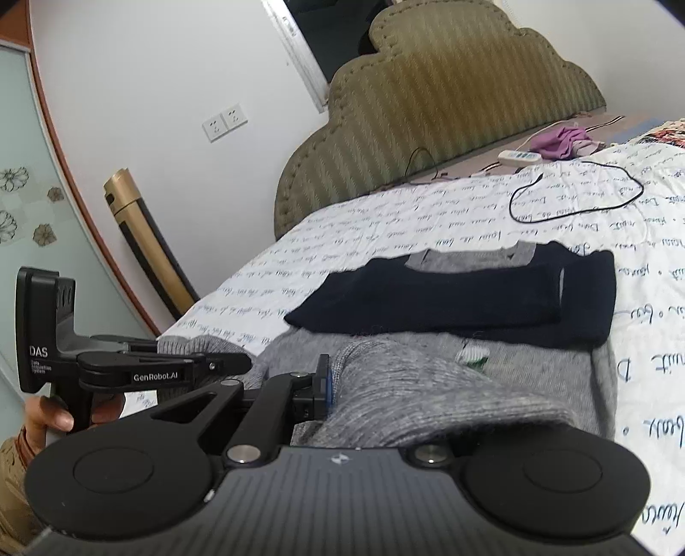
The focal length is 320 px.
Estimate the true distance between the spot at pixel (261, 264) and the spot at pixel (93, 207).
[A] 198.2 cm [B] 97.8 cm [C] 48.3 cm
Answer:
[B]
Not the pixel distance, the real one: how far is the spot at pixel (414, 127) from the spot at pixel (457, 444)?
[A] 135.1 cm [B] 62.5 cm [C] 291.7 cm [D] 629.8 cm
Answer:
[A]
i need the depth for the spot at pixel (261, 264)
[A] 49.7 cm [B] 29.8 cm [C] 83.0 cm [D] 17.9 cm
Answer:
[C]
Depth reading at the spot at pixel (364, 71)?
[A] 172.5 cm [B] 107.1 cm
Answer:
[B]
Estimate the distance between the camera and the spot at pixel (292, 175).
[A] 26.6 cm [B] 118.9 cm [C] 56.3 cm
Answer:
[B]
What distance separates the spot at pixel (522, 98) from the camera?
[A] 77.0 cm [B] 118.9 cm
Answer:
[B]
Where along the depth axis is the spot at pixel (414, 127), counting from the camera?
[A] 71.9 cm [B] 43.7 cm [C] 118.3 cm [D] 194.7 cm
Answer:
[C]
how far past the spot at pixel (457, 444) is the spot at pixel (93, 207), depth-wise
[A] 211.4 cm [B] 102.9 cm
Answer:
[B]
